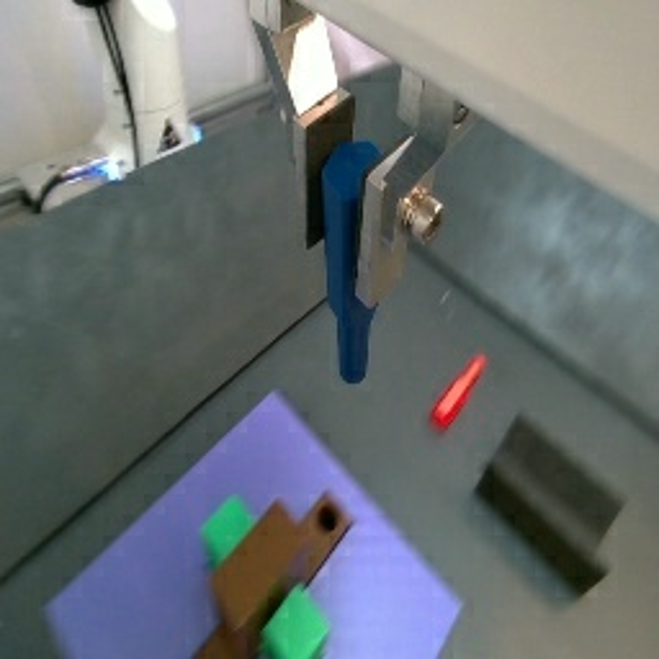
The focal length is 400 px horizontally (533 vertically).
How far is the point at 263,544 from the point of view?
0.266 metres

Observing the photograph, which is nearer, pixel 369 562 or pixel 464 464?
pixel 369 562

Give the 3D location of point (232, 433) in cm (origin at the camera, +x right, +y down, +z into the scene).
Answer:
(-8.8, 7.5, 39.9)

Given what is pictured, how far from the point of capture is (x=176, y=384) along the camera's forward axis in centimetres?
45.4

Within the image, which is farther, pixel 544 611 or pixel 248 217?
pixel 248 217

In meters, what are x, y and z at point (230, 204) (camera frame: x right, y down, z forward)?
(-0.113, -0.119, 0.499)

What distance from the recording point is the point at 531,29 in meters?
0.058

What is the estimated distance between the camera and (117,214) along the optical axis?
42.3cm

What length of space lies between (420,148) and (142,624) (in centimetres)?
32.7

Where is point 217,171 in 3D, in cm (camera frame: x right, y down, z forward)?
(-12.7, -14.7, 49.0)

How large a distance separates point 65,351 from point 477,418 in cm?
46.3

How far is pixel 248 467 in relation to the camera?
14.99 inches

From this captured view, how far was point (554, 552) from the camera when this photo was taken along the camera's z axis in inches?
15.58

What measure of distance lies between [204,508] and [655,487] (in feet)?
1.669

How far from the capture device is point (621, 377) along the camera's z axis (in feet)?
1.742

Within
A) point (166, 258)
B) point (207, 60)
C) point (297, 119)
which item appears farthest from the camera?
point (207, 60)

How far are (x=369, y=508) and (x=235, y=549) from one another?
14.7 centimetres

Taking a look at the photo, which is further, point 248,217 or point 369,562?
point 248,217

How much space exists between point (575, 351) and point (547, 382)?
58 mm

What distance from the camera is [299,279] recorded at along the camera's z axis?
0.559m

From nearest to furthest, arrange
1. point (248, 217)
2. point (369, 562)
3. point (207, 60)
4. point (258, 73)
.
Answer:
point (369, 562) → point (248, 217) → point (207, 60) → point (258, 73)

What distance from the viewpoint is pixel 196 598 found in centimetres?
31.6

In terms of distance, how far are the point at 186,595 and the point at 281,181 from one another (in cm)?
38.8
